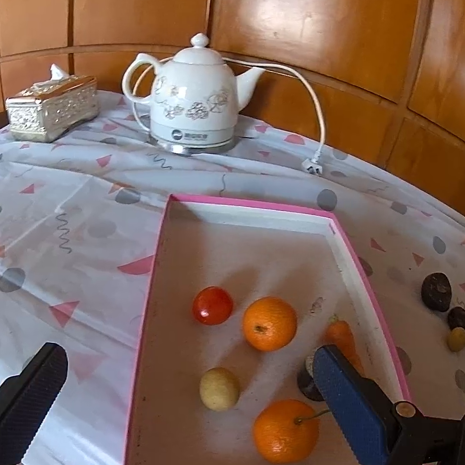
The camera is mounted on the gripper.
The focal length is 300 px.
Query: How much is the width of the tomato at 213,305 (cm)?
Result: ~2.9 cm.
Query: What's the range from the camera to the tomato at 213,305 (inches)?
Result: ~8.3 in.
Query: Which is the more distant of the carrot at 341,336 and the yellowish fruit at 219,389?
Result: The carrot.
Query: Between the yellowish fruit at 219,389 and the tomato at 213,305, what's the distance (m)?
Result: ~0.064 m.
